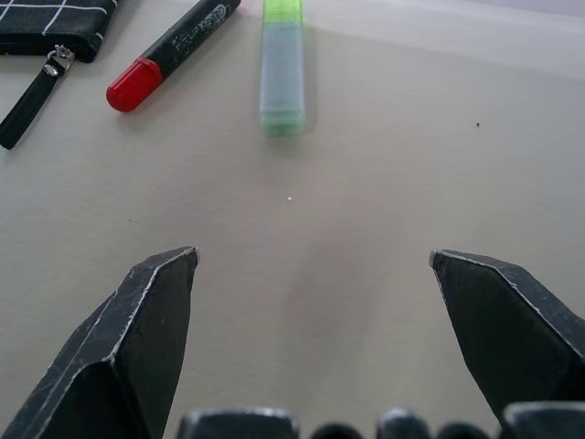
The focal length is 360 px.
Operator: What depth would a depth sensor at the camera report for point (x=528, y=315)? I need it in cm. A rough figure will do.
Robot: 6 centimeters
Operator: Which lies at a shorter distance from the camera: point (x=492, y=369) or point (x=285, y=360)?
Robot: Point (x=492, y=369)
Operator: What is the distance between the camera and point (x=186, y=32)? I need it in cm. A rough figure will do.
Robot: 24 centimeters
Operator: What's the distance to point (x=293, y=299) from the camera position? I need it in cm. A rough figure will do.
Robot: 15 centimeters
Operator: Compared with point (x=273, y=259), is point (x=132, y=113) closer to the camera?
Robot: No
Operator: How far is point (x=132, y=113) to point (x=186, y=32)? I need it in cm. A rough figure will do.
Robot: 7 centimeters
